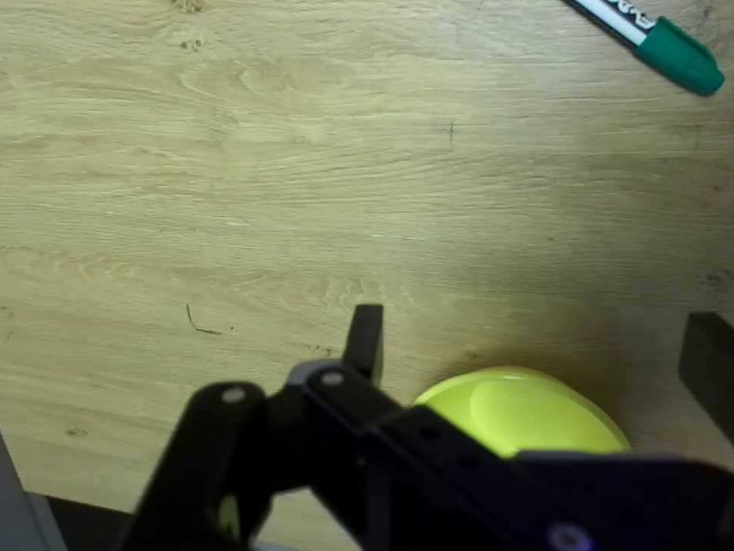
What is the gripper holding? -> The gripper doesn't appear to be holding anything.
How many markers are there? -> There is one marker.
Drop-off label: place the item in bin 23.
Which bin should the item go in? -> Bin 23.
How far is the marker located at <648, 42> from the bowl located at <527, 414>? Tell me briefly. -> About 279 millimeters.
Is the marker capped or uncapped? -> The marker is capped.
